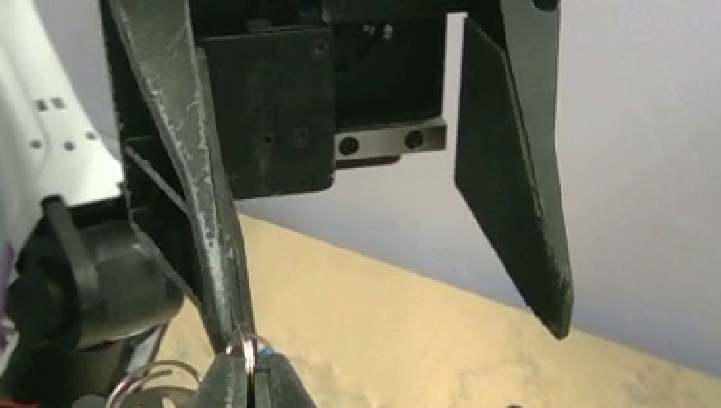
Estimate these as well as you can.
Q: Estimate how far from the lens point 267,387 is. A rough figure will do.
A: 0.12 meters, roughly.
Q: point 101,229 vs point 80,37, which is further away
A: Point 80,37 sits farther back.
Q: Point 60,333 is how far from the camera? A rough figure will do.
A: Roughly 0.43 meters from the viewpoint.
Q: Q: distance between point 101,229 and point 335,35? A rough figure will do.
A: 0.26 meters
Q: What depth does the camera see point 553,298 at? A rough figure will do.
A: Around 0.19 meters.
